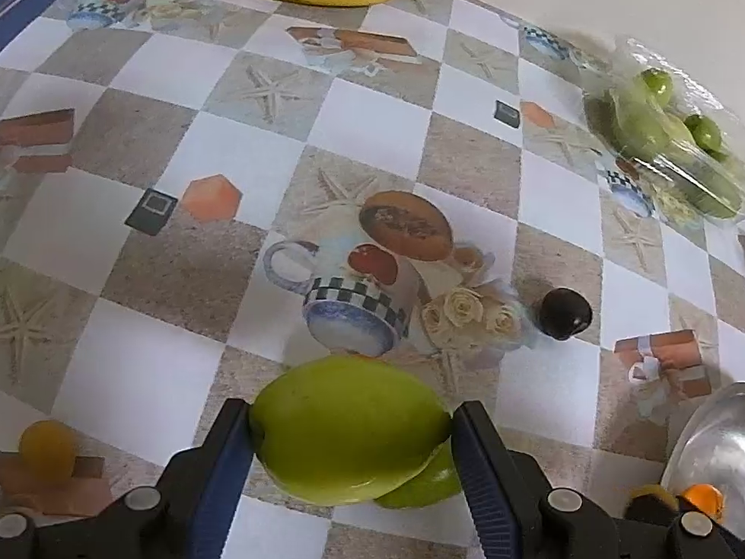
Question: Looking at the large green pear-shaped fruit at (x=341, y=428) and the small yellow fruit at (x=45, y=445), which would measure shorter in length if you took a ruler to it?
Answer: The small yellow fruit

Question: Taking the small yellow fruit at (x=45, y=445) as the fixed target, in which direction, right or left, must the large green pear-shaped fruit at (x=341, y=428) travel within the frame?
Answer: Left

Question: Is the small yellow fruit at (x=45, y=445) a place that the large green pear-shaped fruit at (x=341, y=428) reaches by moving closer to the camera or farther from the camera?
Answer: Farther

